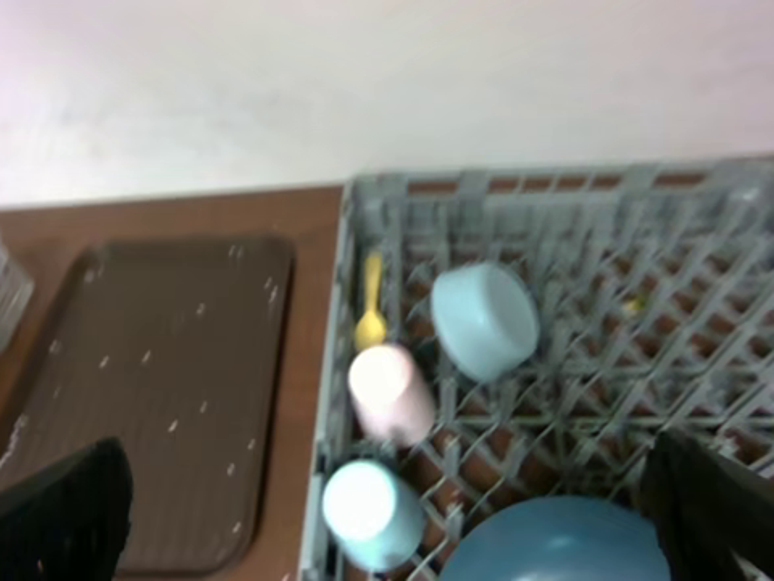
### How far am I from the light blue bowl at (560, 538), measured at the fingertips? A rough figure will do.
32 cm

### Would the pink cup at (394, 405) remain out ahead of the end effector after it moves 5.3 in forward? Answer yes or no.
Yes

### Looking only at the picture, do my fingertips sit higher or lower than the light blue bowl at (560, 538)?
Higher

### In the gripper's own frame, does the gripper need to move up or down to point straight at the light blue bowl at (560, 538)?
Down

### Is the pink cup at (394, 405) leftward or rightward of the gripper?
Right

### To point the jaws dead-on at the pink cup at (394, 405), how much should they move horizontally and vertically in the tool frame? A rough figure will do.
1 cm to the right and 20 cm down

